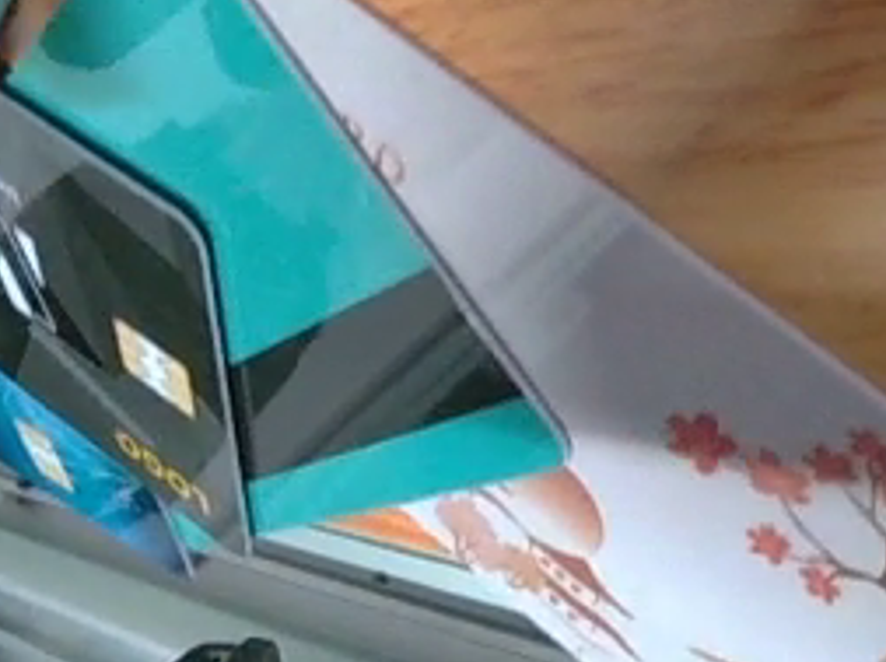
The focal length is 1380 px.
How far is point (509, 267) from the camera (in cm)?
10.1
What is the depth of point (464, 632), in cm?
16.5
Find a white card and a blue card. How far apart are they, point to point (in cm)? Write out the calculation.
White card: pixel (751, 523), depth ≈ 10.0 cm
Blue card: pixel (376, 397), depth ≈ 12.2 cm
Difference in the image plane ≈ 3.1 cm
Depth difference = 12.2 - 10.0 = 2.2 cm
Straight-line distance = √(difference in the image plane² + depth difference²) = √(3.1² + 2.2²) = 3.8 cm
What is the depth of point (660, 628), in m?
0.115
